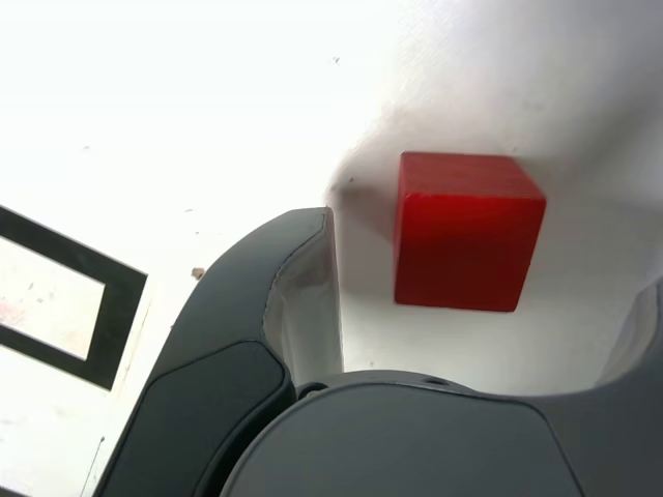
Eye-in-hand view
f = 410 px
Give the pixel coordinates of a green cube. green cube not visible
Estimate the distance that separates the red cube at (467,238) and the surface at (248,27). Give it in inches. 3.9
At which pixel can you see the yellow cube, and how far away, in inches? yellow cube not visible
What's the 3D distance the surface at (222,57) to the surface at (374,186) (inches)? 2.8
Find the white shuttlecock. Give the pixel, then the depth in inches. no white shuttlecock visible
